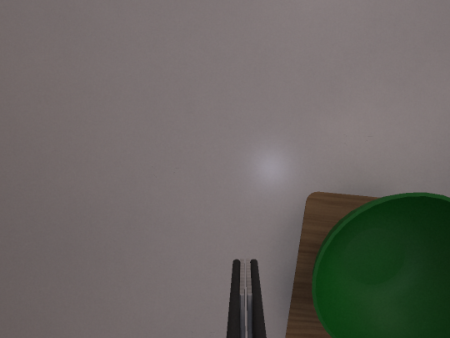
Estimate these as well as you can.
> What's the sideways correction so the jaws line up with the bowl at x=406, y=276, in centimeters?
About 16.7 centimeters to the right, I think.
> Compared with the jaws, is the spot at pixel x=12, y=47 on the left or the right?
Left for the spot at pixel x=12, y=47.
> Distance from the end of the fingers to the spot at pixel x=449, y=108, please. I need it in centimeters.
25.0 centimeters, roughly.
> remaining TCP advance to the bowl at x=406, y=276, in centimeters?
About 13.1 centimeters, forward only.
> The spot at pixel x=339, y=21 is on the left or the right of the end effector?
My answer: right.
